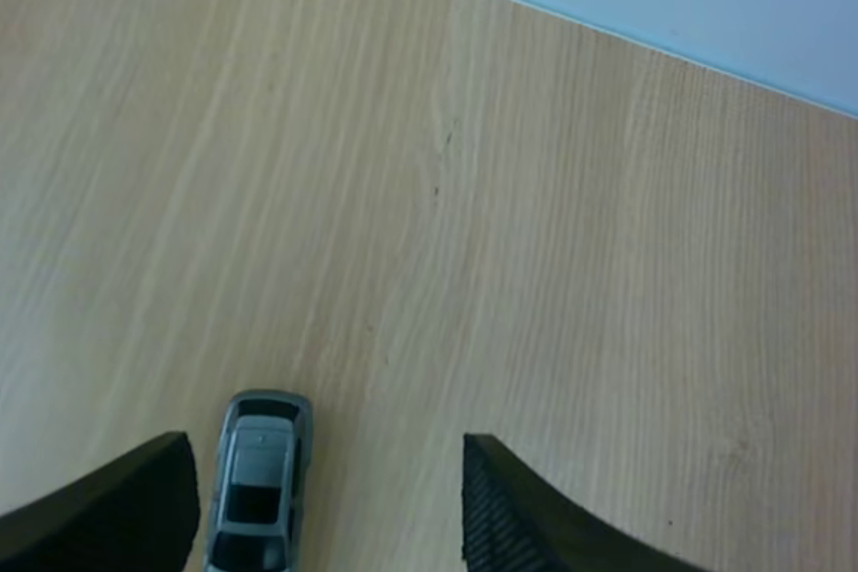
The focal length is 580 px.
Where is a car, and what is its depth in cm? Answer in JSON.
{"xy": [264, 449], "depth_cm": 16.2}
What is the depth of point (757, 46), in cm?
23.8
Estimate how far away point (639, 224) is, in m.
0.226
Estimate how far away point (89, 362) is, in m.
0.176
